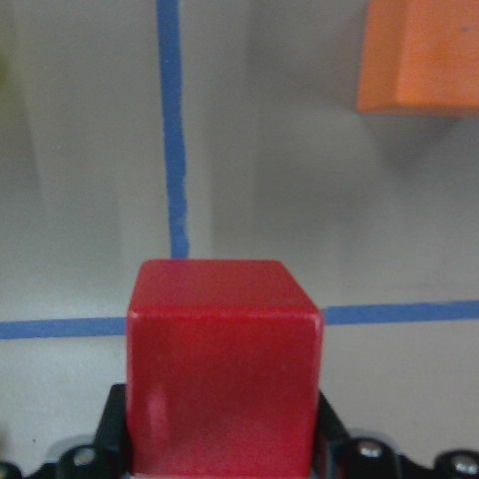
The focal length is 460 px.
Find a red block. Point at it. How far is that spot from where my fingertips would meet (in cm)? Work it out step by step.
Where the fingertips would meet: at (212, 409), depth ≈ 16.0 cm
Red block: at (226, 333), depth ≈ 11.4 cm
Forward = object depth − fingertip depth = 11.4 − 16.0 = -4.6 cm
Right of the fingertips ≈ 0.0 cm
Down from the fingertips ≈ -3.6 cm
Straight-line distance = √(forward² + right² + down²) = √((-4.6)² + 0.0² + (-3.6)²) = 5.8 cm
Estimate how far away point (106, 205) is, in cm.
22.3
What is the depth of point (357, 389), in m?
0.235
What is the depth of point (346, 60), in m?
0.202
